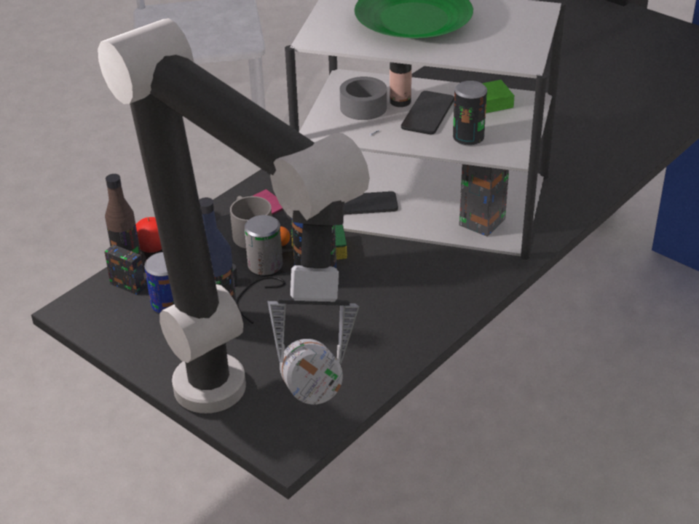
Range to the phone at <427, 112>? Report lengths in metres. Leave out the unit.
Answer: 2.57
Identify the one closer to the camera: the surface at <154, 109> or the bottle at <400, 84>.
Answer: surface at <154, 109>
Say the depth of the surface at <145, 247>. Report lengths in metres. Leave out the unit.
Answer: 2.55
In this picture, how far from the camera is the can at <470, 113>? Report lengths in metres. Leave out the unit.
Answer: 2.43
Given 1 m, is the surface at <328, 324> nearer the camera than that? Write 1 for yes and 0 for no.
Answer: 0
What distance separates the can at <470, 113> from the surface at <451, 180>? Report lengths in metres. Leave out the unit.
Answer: 0.36
